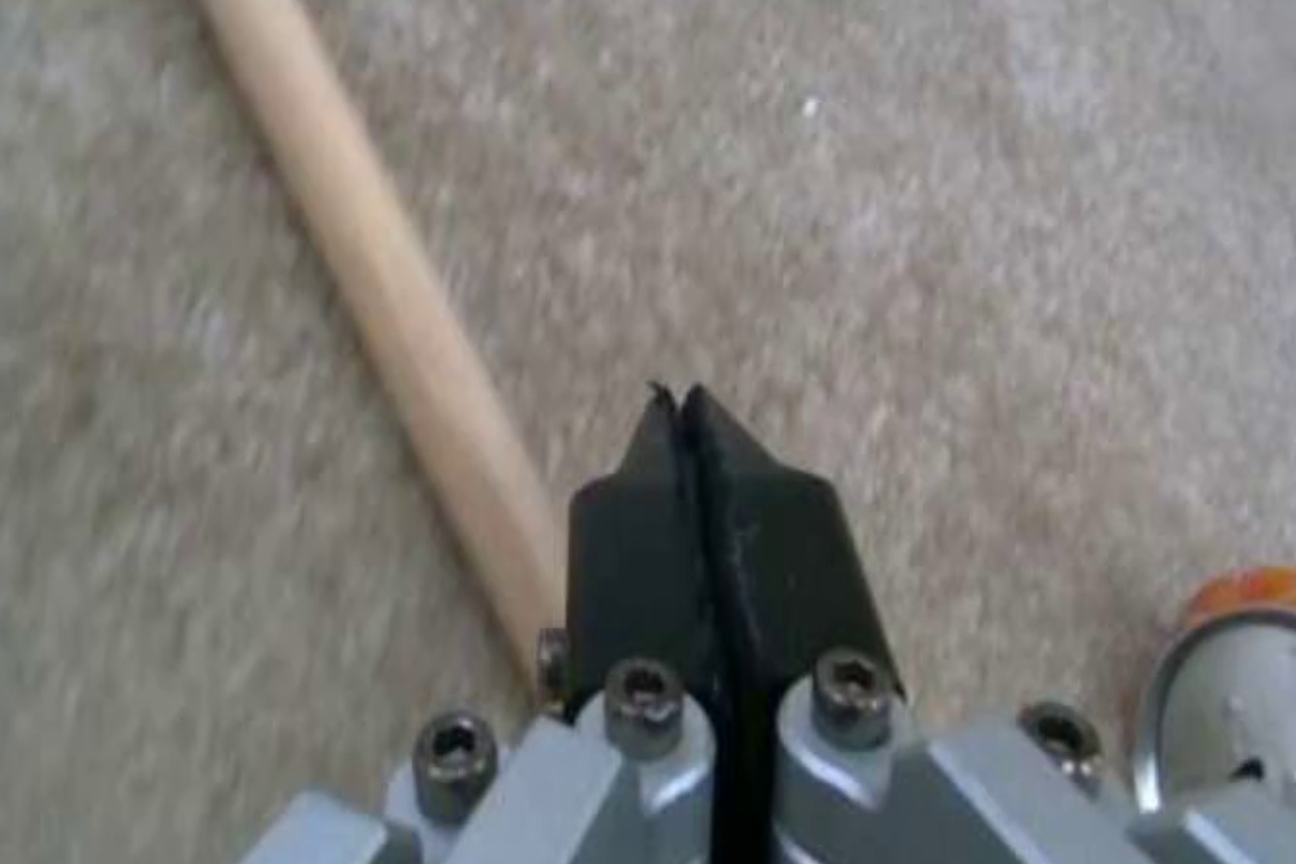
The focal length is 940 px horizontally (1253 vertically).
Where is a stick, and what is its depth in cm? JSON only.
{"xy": [327, 190], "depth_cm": 15.7}
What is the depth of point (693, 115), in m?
0.220
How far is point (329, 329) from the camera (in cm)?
15.6
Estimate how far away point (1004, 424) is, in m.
0.246
